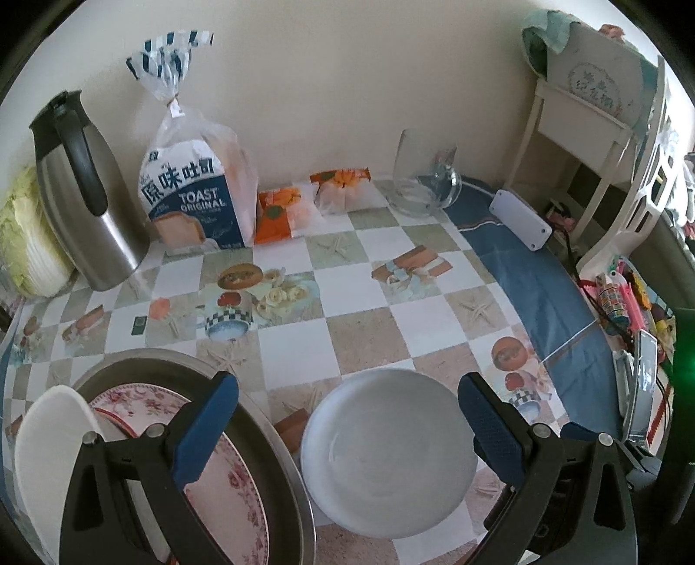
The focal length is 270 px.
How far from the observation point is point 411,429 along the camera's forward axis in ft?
0.568

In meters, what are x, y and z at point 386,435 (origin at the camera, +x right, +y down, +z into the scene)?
(0.029, 0.099, 0.173)

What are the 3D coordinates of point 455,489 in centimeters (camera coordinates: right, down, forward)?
(6.9, 12.1, 12.7)

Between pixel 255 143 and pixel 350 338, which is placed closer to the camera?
pixel 350 338

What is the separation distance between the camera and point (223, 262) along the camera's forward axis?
294mm

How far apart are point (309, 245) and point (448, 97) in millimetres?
364

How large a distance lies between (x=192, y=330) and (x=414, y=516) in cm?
25.2

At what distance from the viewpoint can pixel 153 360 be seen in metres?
0.155

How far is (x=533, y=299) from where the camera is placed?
29.0 centimetres

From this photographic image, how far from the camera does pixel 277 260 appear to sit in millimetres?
300

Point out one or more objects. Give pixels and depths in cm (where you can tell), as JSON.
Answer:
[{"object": "floral plate", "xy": [234, 486], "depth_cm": 12.9}, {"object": "steel basin", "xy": [278, 439], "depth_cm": 13.6}, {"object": "tilted white bowl", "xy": [47, 439]}, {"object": "glass mug", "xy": [421, 174]}, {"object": "white power box", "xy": [521, 217], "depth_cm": 35.5}, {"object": "steel thermos", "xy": [78, 191]}]

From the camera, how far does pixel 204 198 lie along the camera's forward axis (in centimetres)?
23.6

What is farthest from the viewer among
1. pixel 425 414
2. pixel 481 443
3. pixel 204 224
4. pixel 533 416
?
pixel 204 224

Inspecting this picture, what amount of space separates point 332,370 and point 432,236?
229 millimetres

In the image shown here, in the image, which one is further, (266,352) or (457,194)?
(457,194)

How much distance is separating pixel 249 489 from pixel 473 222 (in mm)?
429

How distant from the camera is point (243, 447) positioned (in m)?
0.133

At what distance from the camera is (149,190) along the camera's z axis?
21.0cm
